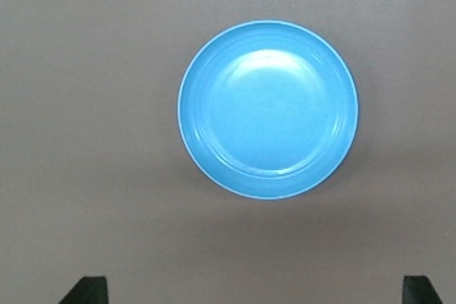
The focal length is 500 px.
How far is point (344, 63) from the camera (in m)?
0.567
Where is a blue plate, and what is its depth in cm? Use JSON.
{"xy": [267, 108], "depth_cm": 56.7}
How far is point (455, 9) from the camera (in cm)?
55.9
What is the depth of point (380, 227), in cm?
58.2
